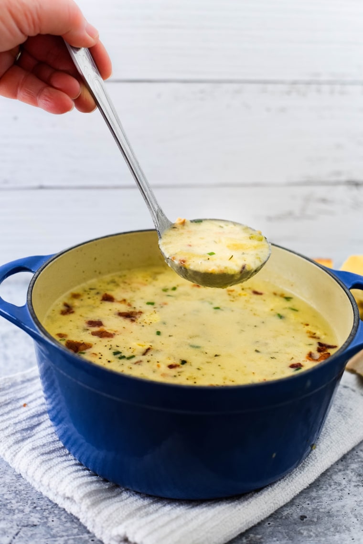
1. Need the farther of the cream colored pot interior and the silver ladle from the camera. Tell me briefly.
Probably the cream colored pot interior.
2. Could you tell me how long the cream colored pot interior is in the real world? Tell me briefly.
Roughly 0.245 metres.
